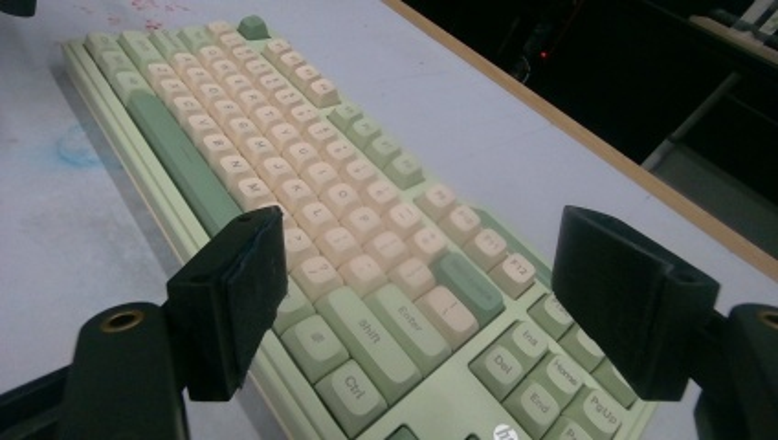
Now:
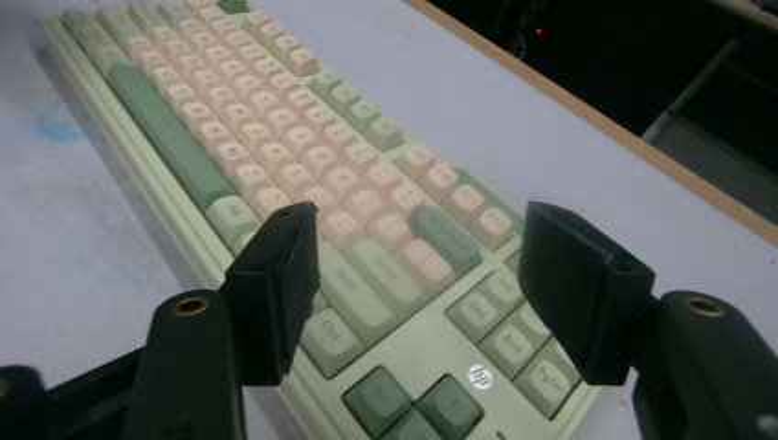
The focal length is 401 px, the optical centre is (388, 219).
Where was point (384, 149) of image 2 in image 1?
[404, 188]
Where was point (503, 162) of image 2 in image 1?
[518, 197]
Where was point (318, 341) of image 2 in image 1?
[341, 399]
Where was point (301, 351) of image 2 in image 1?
[323, 407]
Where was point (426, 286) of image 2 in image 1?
[450, 338]
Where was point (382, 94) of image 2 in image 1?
[398, 124]
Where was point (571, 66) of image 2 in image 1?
[574, 91]
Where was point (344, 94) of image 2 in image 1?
[364, 128]
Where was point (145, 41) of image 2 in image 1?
[166, 68]
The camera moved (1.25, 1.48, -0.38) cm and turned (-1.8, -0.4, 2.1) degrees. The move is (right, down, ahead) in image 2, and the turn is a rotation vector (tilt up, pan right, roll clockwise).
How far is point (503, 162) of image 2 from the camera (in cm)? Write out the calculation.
Same point in image 1: (518, 197)
Lens distortion: small
With the camera's turn undone = (518, 197) rotated by (1.8, 0.4, -2.1) degrees = (520, 179)
Parallax in x = 520 - 503 = 17 px
Pixels from centre = 520 - 388 = 132 px
Depth = (focal length * move right - pixels from centre * move ahead) / parallax = (401 * 1.25 - 132 * (-0.38)) / 17 = (501.25 - (-50.16)) / 17 = 551.41 / 17 = 32.4 cm
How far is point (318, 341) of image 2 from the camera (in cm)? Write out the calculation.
Same point in image 1: (341, 399)
Lens distortion: small
With the camera's turn undone = (341, 399) rotated by (1.8, 0.4, -2.1) degrees = (351, 385)
Parallax in y = 385 - 341 = 44 px
Pixels from centre = 385 - 219 = 166 px
Depth = (focal length * move down - pixels from centre * move ahead) / parallax = (401 * 1.48 - 166 * (-0.38)) / 44 = (593.48 - (-63.08)) / 44 = 656.56 / 44 = 14.9 cm
